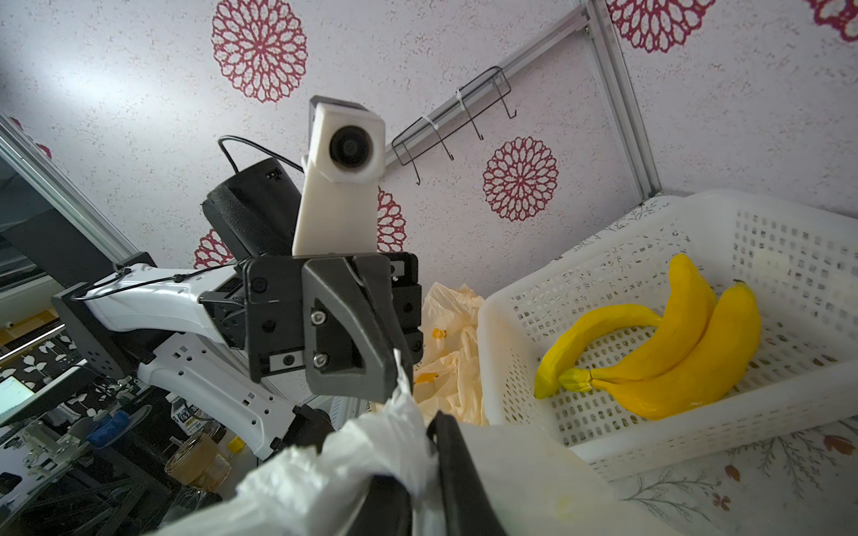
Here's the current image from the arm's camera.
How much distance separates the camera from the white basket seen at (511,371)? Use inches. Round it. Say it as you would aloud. Sixteen inches.
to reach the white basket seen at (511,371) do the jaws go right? Yes.
